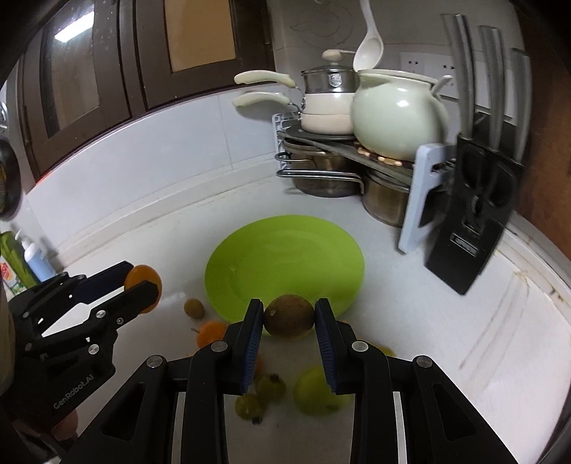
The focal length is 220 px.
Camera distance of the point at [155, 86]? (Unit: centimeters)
35.7 cm.

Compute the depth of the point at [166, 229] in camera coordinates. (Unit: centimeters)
43.6 cm.

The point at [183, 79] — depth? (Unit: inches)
15.1 in.

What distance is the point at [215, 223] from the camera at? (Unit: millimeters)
429 mm.

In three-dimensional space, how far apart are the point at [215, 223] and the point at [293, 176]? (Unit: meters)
0.182 m.

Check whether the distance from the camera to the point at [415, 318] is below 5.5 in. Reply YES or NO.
NO.

